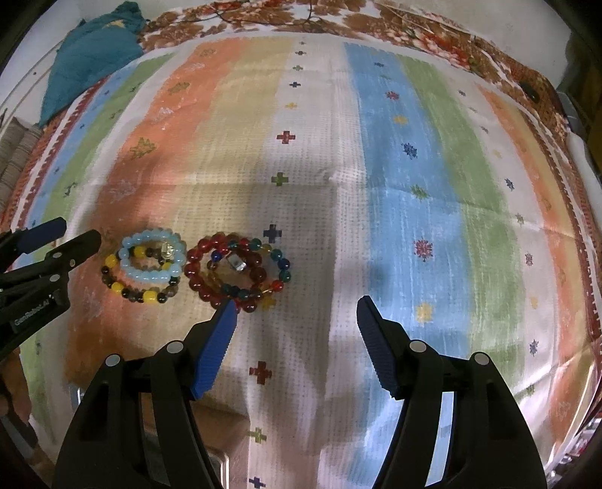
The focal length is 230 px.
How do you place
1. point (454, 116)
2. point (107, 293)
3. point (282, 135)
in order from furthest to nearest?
point (454, 116)
point (282, 135)
point (107, 293)

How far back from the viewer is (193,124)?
0.790ft

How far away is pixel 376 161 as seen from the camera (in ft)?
0.72

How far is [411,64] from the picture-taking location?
0.32m

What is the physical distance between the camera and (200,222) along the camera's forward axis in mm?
199

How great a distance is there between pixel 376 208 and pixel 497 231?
0.17 metres

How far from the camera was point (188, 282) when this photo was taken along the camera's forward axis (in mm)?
180

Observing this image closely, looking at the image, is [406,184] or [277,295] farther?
[406,184]

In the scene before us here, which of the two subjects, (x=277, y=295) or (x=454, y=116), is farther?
(x=454, y=116)

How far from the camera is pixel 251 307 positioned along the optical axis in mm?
173

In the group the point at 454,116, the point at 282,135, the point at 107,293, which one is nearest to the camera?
the point at 107,293

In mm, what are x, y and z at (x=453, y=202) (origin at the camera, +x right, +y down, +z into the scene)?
(166, -47, 208)

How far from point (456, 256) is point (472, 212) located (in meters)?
0.06

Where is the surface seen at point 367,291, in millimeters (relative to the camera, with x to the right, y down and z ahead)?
(53, 36, 177)

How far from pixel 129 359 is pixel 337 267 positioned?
0.21 m

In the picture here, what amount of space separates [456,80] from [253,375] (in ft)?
2.06

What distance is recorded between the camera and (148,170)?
218mm

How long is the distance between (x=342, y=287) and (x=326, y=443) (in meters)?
0.13

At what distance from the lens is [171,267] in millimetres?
179

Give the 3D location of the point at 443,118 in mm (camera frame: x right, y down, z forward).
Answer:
(215, -192, 260)

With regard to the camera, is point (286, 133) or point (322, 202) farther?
point (286, 133)

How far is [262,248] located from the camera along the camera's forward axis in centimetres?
18.7

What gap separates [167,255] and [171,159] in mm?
117
